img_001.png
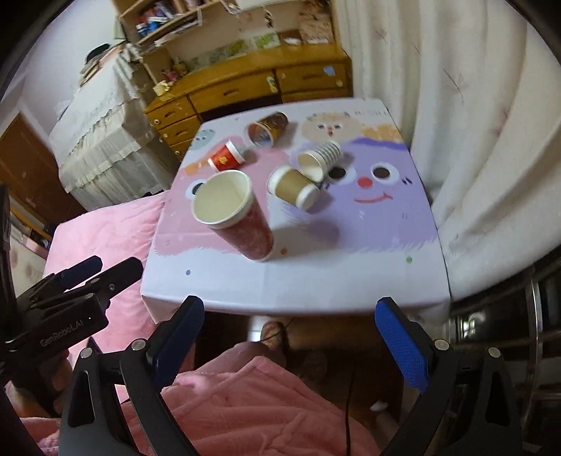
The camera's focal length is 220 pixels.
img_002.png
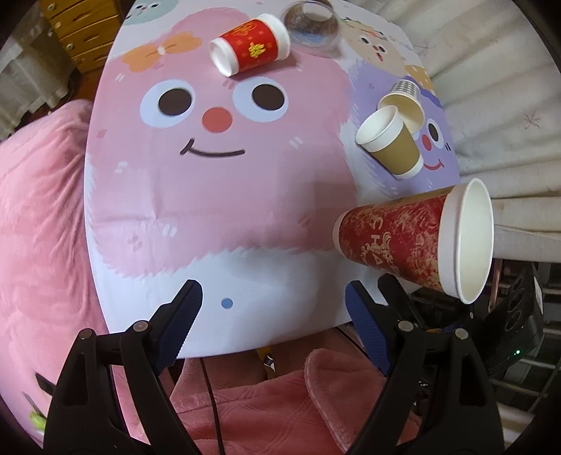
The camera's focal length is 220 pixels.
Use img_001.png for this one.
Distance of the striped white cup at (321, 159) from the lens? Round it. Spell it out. Eighteen inches.
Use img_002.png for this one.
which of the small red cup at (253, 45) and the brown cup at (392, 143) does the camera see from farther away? The brown cup.
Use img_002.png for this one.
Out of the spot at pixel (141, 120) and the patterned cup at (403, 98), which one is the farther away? The patterned cup at (403, 98).
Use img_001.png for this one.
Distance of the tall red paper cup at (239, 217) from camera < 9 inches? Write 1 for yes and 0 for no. 0
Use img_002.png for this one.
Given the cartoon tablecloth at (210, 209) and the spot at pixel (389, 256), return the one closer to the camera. The spot at pixel (389, 256).
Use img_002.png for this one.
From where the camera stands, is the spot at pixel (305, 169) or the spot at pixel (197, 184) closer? The spot at pixel (197, 184).
